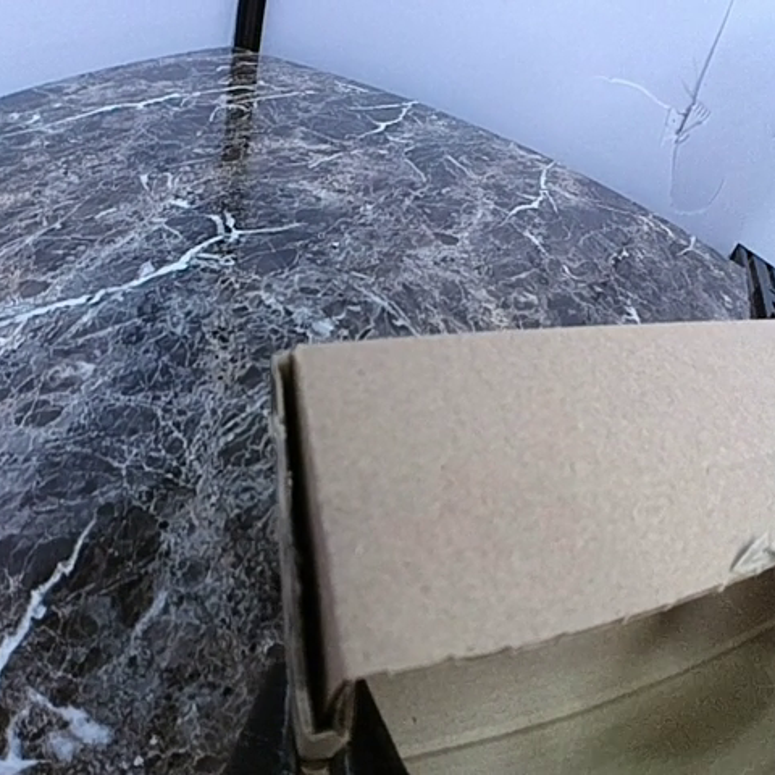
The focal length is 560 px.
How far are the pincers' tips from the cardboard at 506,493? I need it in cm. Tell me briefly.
The cardboard at 506,493 lies roughly 5.8 centimeters from the fingertips.
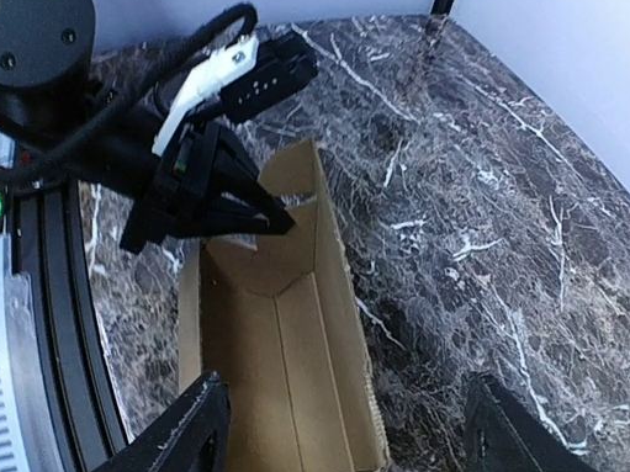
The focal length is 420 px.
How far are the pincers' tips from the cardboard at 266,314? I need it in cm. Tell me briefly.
The cardboard at 266,314 lies roughly 25.7 centimeters from the fingertips.
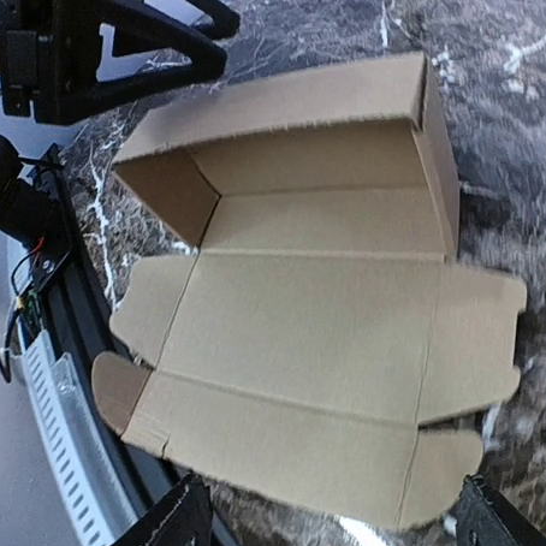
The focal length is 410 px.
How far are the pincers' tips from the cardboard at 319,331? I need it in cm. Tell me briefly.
The cardboard at 319,331 lies roughly 13.7 centimeters from the fingertips.
